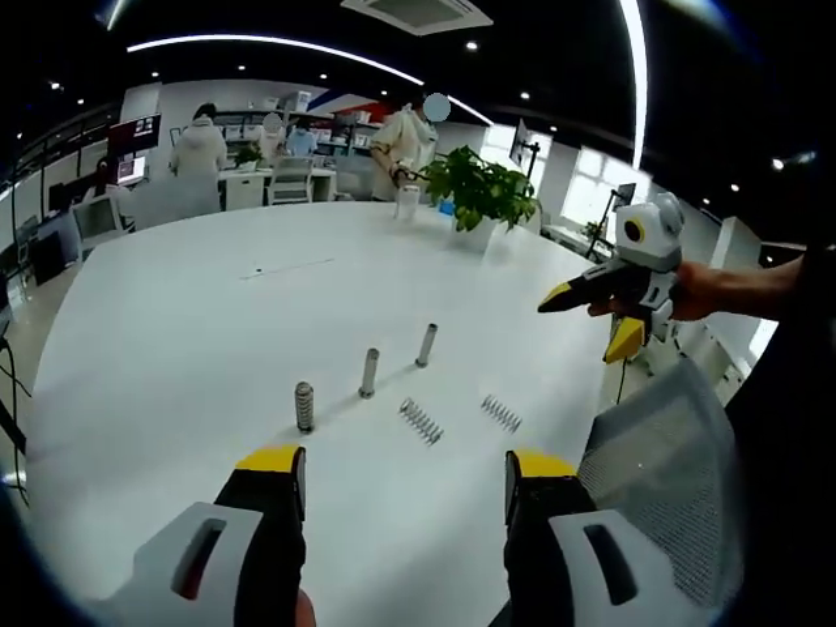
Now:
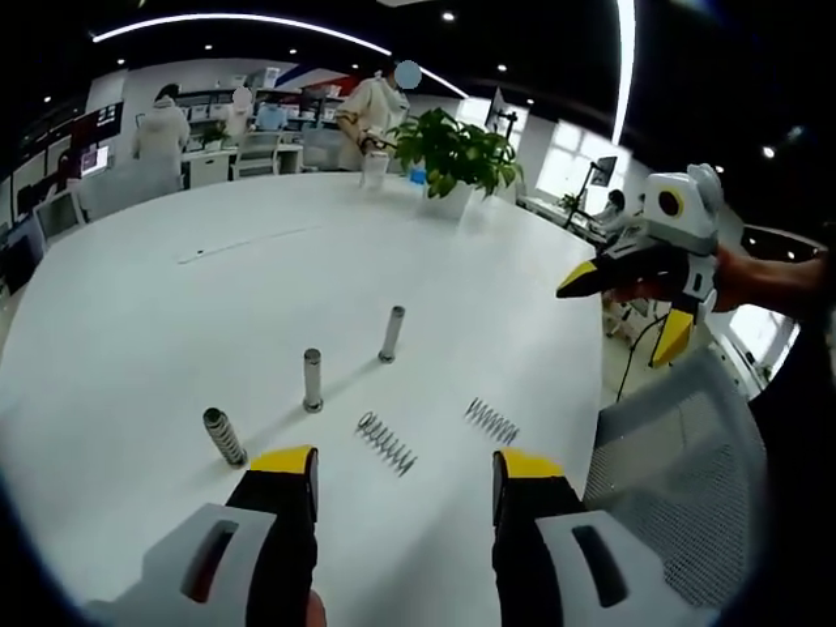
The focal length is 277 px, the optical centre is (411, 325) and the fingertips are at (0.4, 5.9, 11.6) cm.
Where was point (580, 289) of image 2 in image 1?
[559, 305]
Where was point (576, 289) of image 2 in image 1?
[556, 305]
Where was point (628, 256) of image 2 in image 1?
[600, 277]
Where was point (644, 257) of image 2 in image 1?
[614, 277]
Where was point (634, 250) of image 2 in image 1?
[605, 271]
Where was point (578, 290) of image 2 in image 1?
[557, 306]
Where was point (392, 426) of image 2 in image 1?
[425, 411]
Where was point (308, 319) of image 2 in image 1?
[353, 331]
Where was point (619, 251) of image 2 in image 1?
[592, 273]
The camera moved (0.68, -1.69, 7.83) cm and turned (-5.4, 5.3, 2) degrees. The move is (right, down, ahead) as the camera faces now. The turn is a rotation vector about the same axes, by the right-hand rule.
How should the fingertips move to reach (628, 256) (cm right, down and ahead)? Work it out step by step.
Same point in image 1: (600, 277)
Lens distortion: too large to triangulate
Estimated depth ~ 19.2 cm
Right of the camera ~ 20.2 cm
Down from the camera ~ -6.5 cm
Offset = (right, down, depth) - fingertips = (20.2, -6.5, 19.2) - (0.4, 5.9, 11.6) = (19.8, -12.4, 7.6) cm
Would closing now pinch that exact spot? no
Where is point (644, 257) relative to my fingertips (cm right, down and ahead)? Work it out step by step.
Same point in image 1: (614, 277)
Lens distortion: too large to triangulate
Estimated depth ~ 18.4 cm
Right of the camera ~ 21.9 cm
Down from the camera ~ -6.4 cm
Offset = (right, down, depth) - fingertips = (21.9, -6.4, 18.4) - (0.4, 5.9, 11.6) = (21.5, -12.3, 6.8) cm
Would closing now pinch that exact spot? no
